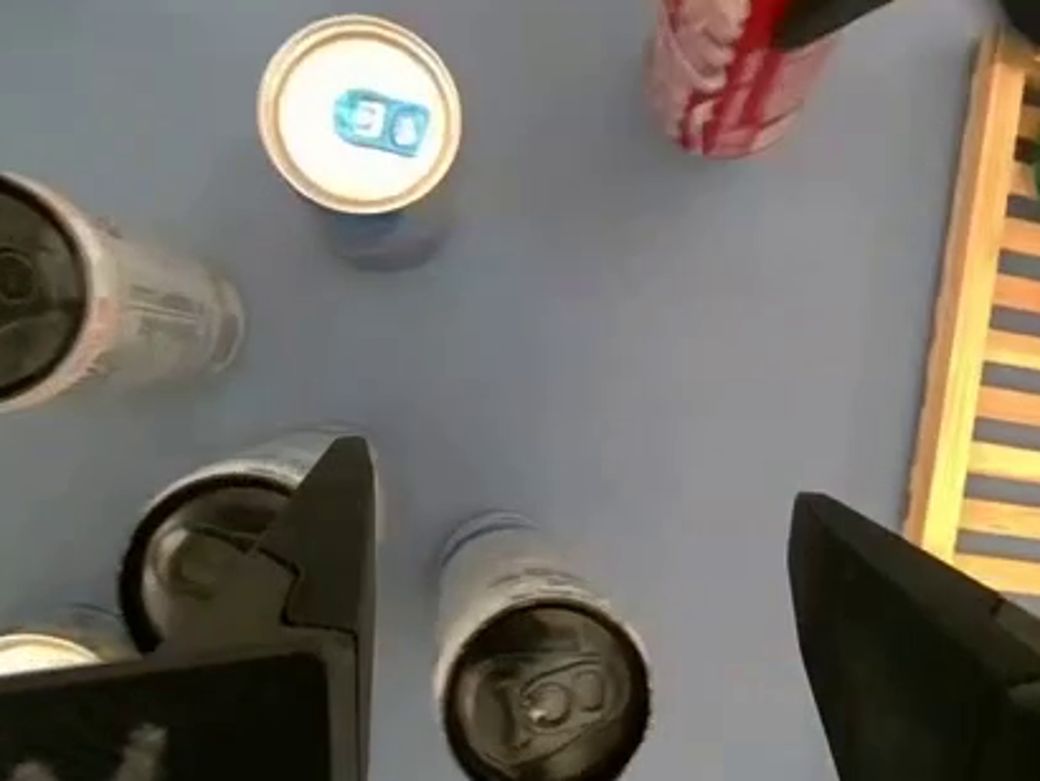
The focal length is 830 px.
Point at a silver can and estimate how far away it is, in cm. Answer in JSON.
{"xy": [361, 95], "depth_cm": 21.7}
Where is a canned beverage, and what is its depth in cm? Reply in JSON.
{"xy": [6, 308], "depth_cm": 18.6}
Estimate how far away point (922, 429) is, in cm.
37.6
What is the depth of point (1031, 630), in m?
0.079
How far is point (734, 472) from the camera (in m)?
0.369
